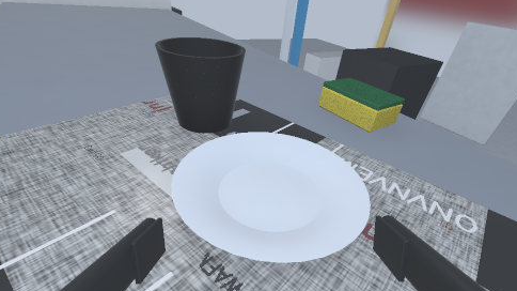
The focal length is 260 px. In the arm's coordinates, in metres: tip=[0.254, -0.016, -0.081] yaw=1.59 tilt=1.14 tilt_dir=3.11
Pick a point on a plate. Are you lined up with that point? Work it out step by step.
Plate: at (270, 197)
Spot straight below the gripper: (265, 251)
Gap right in the image: about 0.005 m
Gap up in the image: about 0.057 m
Image right, in the arm's axes = (cos(yaw), sin(yaw)) = (cos(1.59), sin(1.59)) = (-0.019, 1.000)
Image up, in the arm's axes = (-sin(yaw), cos(yaw)) = (-1.000, -0.019)
Move = gap right * image right + gap up * image up = 0.005 * (-0.019, 1.000) + 0.057 * (-1.000, -0.019) = (-0.057, 0.004) m
Goal = tip + move = (0.254, -0.016) + (-0.057, 0.004) = (0.197, -0.012) m
Distance to move = sqrt((-0.057)^2 + 0.004^2) = 0.057 m
Lined up (within 0.02 m)? 0.057 >= 0.02, so no
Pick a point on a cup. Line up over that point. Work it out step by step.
Cup: at (202, 80)
Spot straight below the gripper: (265, 251)
Gap right in the image: about -0.059 m
Gap up in the image: about 0.143 m
Image right, in the arm's axes = (cos(yaw), sin(yaw)) = (cos(1.59), sin(1.59)) = (-0.019, 1.000)
Image up, in the arm's axes = (-sin(yaw), cos(yaw)) = (-1.000, -0.019)
Move = gap right * image right + gap up * image up = -0.059 * (-0.019, 1.000) + 0.143 * (-1.000, -0.019) = (-0.142, -0.062) m
Goal = tip + move = (0.254, -0.016) + (-0.142, -0.062) = (0.112, -0.078) m
Distance to move = sqrt((-0.142)^2 + (-0.062)^2) = 0.155 m
Lined up to begin with (within 0.02 m)? 0.155 >= 0.02, so no
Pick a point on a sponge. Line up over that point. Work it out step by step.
Sponge: at (360, 104)
Spot straight below the gripper: (265, 251)
Gap right in the image: about 0.113 m
Gap up in the image: about 0.207 m
Image right, in the arm's axes = (cos(yaw), sin(yaw)) = (cos(1.59), sin(1.59)) = (-0.019, 1.000)
Image up, in the arm's axes = (-sin(yaw), cos(yaw)) = (-1.000, -0.019)
Move = gap right * image right + gap up * image up = 0.113 * (-0.019, 1.000) + 0.207 * (-1.000, -0.019) = (-0.209, 0.109) m
Goal = tip + move = (0.254, -0.016) + (-0.209, 0.109) = (0.045, 0.093) m
Distance to move = sqrt((-0.209)^2 + 0.109^2) = 0.236 m
Lined up to begin with (within 0.02 m)? 0.236 >= 0.02, so no
